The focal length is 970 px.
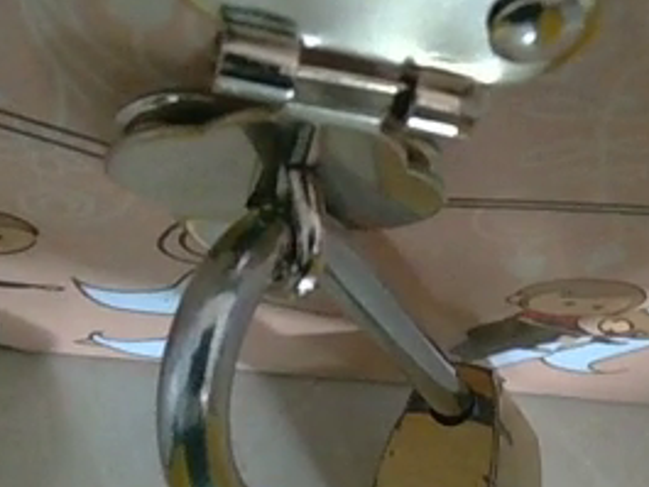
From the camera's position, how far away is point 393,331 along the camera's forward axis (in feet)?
0.266

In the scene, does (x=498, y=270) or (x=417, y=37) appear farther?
(x=498, y=270)

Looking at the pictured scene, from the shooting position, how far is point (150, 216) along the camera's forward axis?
0.077 metres

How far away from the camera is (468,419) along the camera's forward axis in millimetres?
99

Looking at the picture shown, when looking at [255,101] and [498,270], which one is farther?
[498,270]

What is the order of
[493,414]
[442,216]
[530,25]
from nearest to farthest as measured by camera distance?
[530,25] → [442,216] → [493,414]

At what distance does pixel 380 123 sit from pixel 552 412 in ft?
0.282

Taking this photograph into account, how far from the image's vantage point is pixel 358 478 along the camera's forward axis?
11.8 centimetres

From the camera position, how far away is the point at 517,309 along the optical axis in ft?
0.313

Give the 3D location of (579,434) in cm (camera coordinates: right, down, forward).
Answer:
(3.6, 2.7, 13.2)

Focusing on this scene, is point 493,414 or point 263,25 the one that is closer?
point 263,25

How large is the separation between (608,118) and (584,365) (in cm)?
5.9

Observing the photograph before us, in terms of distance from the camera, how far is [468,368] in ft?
0.331

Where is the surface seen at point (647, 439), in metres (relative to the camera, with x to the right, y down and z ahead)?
(0.047, 0.029, 0.135)

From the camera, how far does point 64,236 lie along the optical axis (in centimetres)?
8.0

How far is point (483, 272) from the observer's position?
0.283 feet

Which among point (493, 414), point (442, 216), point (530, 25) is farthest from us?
point (493, 414)

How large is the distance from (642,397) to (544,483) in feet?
0.063

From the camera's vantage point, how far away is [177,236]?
0.261 feet

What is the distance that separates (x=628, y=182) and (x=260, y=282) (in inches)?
1.13

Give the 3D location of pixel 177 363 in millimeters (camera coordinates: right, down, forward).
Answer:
(-9, 8, 64)
